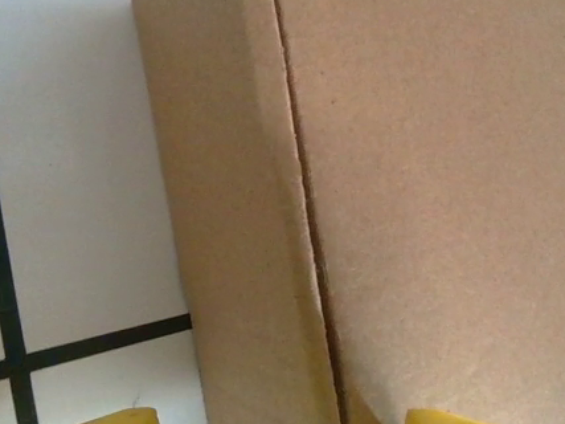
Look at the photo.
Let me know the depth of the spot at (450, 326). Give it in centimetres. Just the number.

11

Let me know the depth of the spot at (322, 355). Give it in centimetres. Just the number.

9

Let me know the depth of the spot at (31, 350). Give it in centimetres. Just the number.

10

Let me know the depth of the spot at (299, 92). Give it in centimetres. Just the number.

9

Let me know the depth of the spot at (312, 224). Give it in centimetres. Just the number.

9

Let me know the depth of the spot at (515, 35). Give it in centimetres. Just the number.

14

